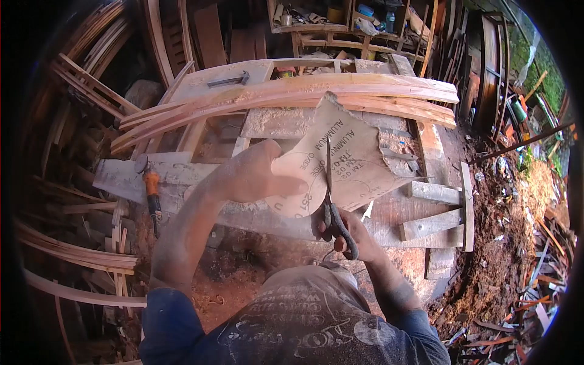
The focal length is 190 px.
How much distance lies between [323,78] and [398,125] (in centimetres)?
38.2

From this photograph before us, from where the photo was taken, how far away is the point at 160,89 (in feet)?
5.764

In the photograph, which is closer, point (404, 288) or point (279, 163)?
point (279, 163)

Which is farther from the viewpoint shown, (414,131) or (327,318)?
(414,131)

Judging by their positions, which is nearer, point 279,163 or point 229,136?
point 279,163

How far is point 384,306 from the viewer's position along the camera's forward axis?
0.329 m

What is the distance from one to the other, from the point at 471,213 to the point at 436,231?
192 mm

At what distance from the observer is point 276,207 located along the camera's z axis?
238 millimetres

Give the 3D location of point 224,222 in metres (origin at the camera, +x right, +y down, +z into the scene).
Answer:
(-0.238, 0.110, 0.570)

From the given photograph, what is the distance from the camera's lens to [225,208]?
0.589 metres

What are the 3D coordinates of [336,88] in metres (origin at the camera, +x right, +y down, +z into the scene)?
(0.154, -0.390, 0.647)

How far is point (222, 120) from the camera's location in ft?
5.535

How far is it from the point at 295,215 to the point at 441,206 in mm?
598

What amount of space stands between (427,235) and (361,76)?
661 millimetres

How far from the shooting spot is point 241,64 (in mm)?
970

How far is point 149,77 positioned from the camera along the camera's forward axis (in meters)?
1.690

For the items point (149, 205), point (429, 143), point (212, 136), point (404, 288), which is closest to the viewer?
point (404, 288)

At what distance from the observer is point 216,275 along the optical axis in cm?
126.1

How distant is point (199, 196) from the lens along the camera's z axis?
0.196 m

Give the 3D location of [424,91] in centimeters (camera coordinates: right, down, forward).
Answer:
(57.7, -43.6, 61.7)

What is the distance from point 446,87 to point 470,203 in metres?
0.579

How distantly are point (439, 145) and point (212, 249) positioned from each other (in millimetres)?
1616

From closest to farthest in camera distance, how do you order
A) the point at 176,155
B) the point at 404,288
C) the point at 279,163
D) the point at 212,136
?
the point at 279,163
the point at 404,288
the point at 176,155
the point at 212,136
